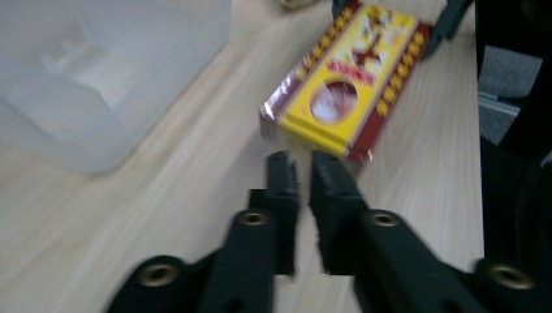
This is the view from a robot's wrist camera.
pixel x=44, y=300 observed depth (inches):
6.2
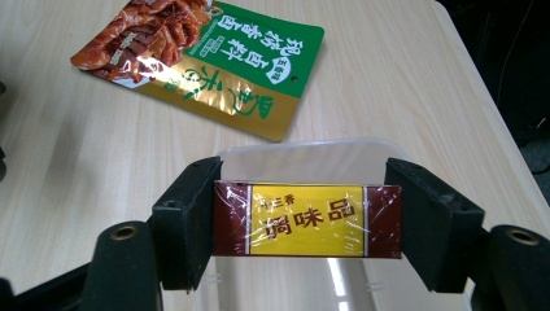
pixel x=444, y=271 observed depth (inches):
2.7
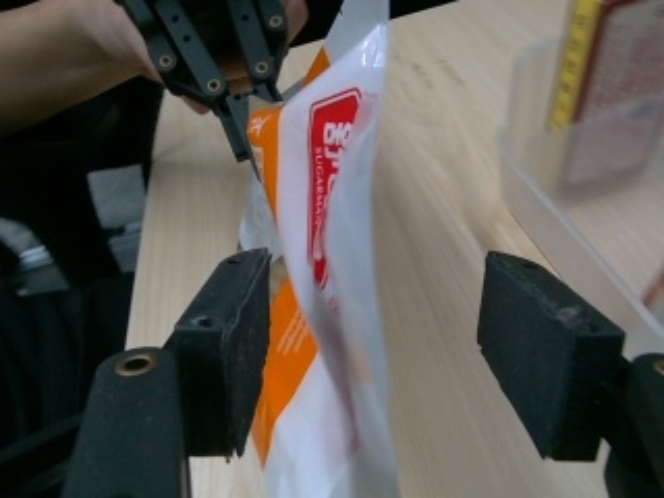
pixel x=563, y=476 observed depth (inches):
7.5
